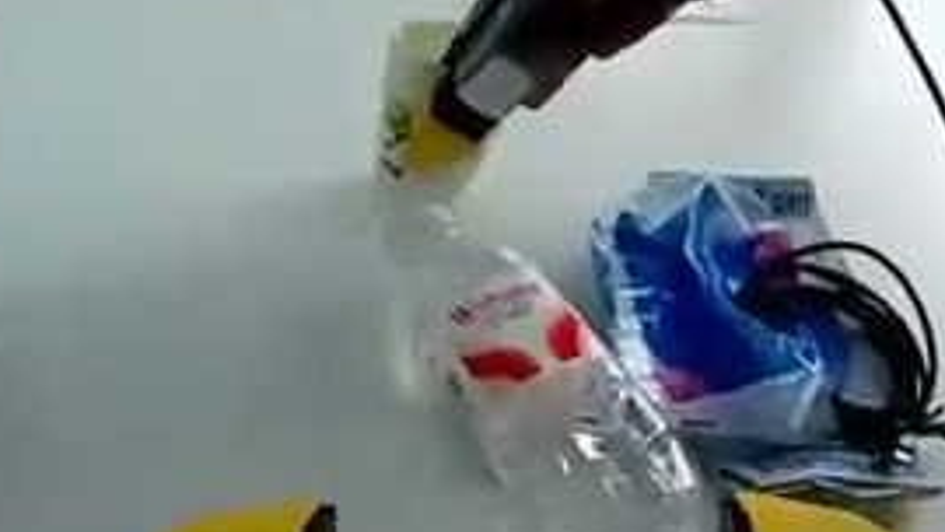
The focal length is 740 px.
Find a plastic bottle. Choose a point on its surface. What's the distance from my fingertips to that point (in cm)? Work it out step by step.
Where the fingertips would meet: pixel (514, 467), depth ≈ 12.4 cm
Plastic bottle: pixel (603, 495), depth ≈ 24.6 cm
Forward = object depth − fingertip depth = 24.6 − 12.4 = 12.2 cm
Right of the fingertips ≈ 2.9 cm
Down from the fingertips ≈ 6.1 cm
Total distance = √(forward² + right² + down²) = √(12.2² + 2.9² + 6.1²) = 13.9 cm
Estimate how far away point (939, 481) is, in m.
0.266
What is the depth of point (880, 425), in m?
0.279
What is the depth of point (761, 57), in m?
0.633
